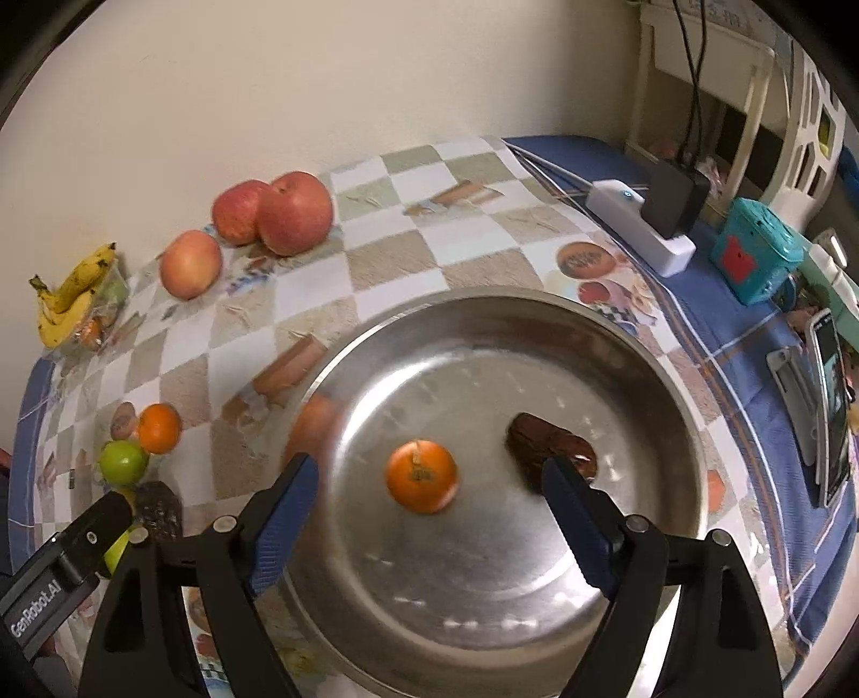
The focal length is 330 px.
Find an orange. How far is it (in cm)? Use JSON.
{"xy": [422, 475], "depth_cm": 14.5}
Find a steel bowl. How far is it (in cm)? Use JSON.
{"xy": [472, 600], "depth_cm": 13.9}
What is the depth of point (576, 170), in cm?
32.3
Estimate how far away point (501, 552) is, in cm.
15.1
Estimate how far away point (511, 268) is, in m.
0.23
